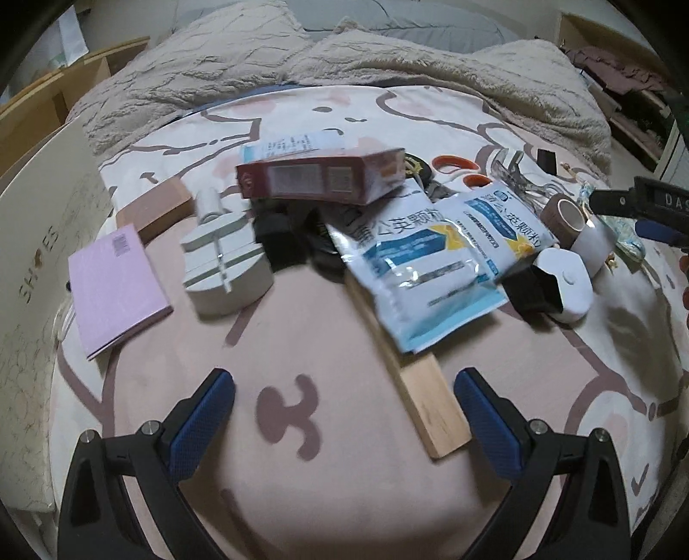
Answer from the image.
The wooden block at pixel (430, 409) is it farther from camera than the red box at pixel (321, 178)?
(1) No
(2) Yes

1

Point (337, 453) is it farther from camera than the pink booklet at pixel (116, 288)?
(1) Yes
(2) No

2

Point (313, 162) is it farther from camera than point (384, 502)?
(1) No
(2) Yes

2

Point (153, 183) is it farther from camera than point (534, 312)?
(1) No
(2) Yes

2

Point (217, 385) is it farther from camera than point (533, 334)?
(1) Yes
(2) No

2

